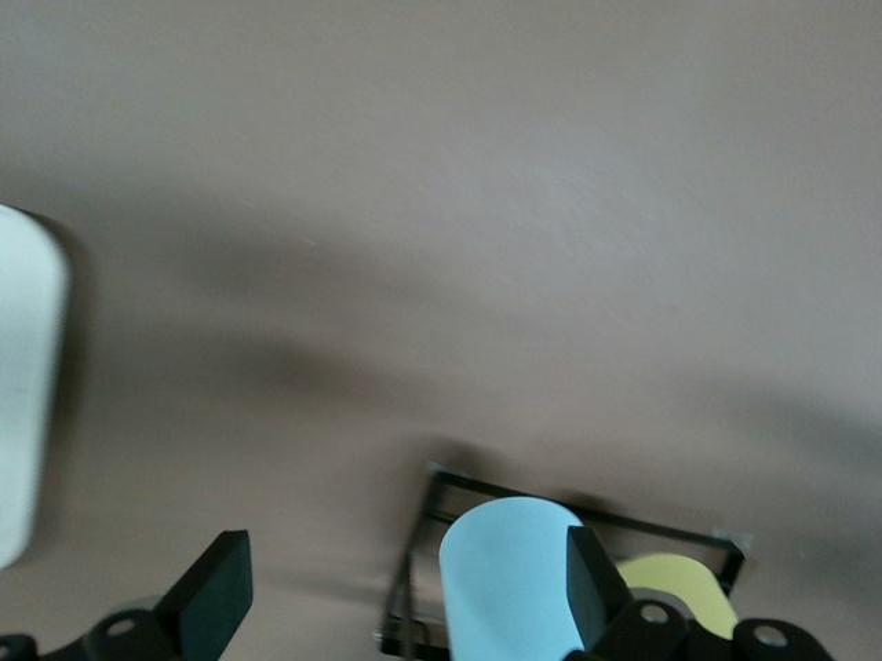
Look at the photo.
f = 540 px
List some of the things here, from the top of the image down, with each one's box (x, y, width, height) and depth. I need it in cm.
- white rounded board: [0, 205, 68, 364], 29.1 cm
- black metal rack: [376, 467, 370, 194], 36.2 cm
- yellow rounded board: [617, 554, 122, 85], 26.1 cm

